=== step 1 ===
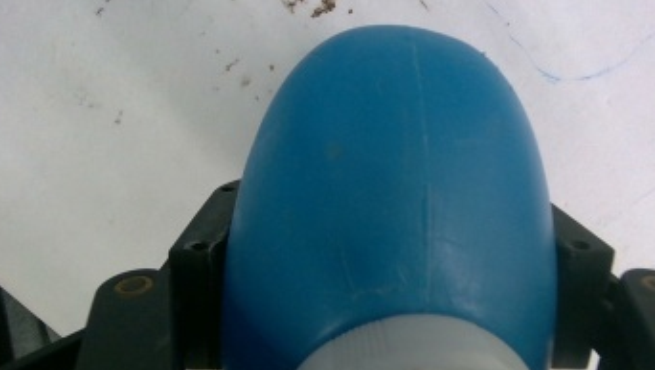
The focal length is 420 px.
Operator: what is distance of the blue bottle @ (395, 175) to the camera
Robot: Around 70 mm.
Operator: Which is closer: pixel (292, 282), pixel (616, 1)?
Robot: That would be pixel (292, 282).
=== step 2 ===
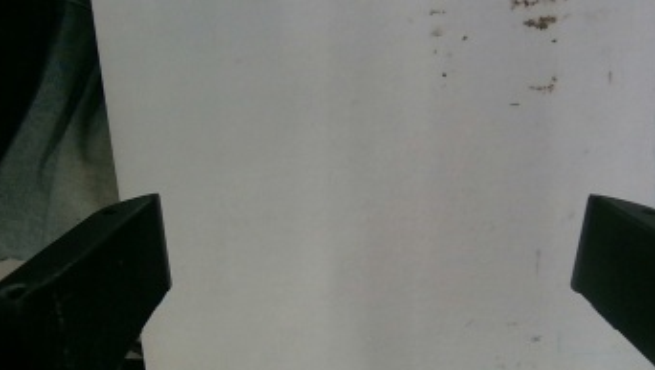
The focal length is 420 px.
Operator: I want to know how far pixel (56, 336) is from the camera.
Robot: 60 mm from the camera.
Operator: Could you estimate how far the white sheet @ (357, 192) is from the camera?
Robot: 230 mm from the camera.
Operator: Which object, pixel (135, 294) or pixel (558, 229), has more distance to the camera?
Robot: Pixel (558, 229) is more distant.
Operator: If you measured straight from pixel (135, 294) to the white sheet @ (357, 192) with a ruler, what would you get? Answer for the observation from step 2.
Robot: Close to 160 mm.
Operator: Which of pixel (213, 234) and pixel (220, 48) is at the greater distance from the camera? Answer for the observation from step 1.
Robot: It's pixel (220, 48).
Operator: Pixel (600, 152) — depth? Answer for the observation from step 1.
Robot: Looks like 220 mm.
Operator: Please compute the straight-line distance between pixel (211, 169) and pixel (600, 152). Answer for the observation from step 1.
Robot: roughly 207 mm
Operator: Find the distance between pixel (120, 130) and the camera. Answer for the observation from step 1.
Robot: 213 mm.
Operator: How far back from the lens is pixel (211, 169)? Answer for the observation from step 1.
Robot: It's 219 mm away.
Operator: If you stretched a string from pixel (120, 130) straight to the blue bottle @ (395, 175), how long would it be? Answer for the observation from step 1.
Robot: About 187 mm.
